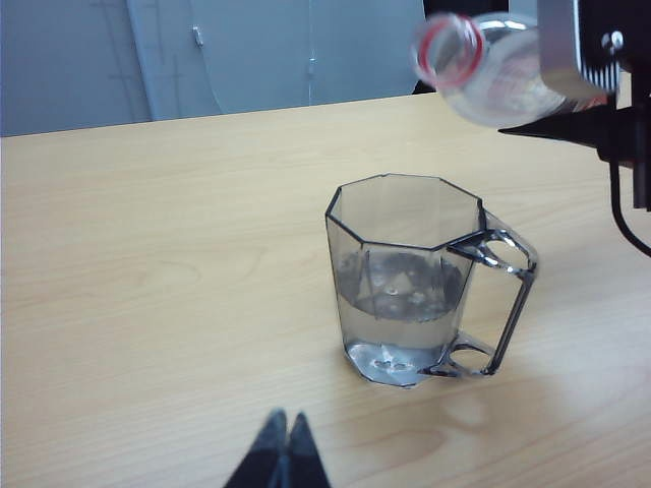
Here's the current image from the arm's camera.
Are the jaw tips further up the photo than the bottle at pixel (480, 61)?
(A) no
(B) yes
(A)
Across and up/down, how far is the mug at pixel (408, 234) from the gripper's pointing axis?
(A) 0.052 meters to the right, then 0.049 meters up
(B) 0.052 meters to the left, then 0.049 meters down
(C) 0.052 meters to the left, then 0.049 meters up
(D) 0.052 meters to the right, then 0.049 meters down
(D)
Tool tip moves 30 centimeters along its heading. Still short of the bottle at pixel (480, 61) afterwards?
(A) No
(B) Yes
(A)
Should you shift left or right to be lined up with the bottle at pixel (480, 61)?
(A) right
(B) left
(A)
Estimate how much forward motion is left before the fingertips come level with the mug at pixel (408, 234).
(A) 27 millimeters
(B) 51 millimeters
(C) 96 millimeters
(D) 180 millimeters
(D)
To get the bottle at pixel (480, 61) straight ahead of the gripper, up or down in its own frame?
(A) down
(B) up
(B)
